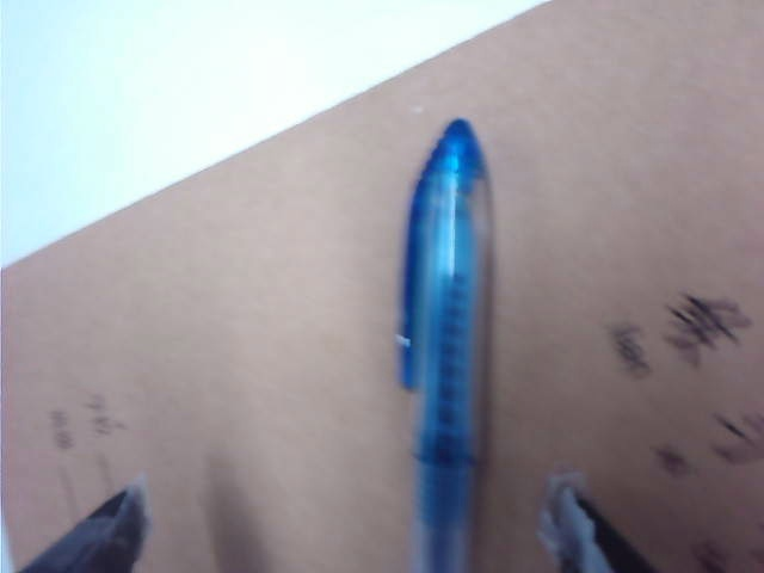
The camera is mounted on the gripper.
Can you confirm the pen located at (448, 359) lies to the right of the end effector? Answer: yes
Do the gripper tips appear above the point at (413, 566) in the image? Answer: yes
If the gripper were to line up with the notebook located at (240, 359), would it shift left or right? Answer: left
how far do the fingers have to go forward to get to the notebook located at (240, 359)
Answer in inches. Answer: 1.7
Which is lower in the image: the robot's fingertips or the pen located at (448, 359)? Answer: the robot's fingertips
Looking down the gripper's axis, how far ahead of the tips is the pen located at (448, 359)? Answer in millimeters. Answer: 27
